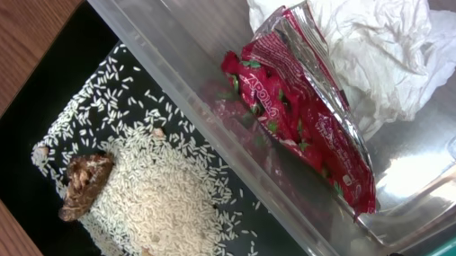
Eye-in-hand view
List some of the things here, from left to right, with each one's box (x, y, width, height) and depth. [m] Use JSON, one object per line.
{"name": "brown dried food piece", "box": [58, 154, 55, 68], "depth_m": 0.238}
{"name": "red snack wrapper", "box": [221, 3, 155, 213], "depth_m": 0.171}

